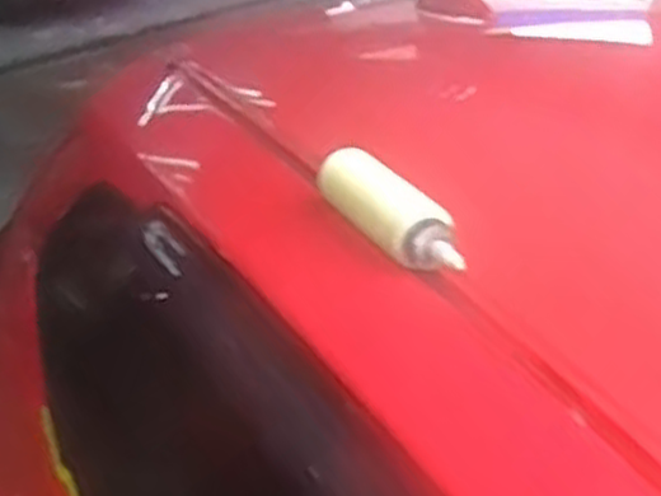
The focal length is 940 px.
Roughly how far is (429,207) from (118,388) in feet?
2.212

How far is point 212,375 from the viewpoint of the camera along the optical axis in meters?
1.247

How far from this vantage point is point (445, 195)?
1.328m

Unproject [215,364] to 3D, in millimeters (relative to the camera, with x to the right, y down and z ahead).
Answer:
(-149, 151, 1250)

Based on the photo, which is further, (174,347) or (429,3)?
(429,3)

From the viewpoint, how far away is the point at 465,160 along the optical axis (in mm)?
1310

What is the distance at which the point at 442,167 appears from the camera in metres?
1.340

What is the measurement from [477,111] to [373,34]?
1577 millimetres

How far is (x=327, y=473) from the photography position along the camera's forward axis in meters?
1.251

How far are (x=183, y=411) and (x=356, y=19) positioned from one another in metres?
1.787

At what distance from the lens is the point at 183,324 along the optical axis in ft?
4.230

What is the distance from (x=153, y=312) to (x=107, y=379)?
108mm

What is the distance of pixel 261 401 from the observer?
4.103 ft

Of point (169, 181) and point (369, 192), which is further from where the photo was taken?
point (169, 181)

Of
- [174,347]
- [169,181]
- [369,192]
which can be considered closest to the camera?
[369,192]

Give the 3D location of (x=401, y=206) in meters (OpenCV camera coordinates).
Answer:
(0.054, -0.032, 0.724)

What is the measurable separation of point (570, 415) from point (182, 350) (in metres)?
0.754

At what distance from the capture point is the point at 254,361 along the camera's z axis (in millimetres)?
1257

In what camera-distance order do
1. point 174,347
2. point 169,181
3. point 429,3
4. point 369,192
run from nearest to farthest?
point 369,192
point 174,347
point 429,3
point 169,181

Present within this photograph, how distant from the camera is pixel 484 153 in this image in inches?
50.67

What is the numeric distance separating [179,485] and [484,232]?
527 millimetres

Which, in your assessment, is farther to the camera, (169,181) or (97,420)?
(169,181)

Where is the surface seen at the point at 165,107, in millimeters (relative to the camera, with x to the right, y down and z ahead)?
(-408, -350, 2367)
